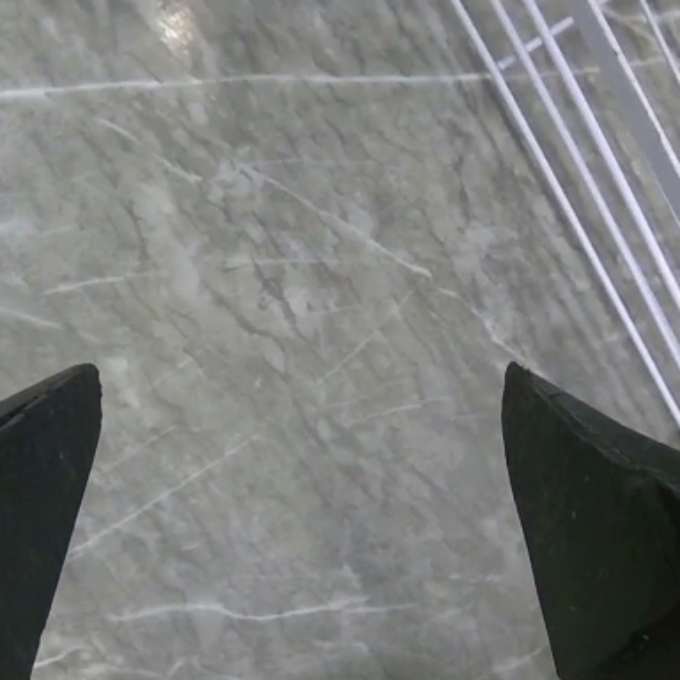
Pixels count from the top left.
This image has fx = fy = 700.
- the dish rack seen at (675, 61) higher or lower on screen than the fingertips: higher
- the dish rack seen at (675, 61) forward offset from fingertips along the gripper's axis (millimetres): 210
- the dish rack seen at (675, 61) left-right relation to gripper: right
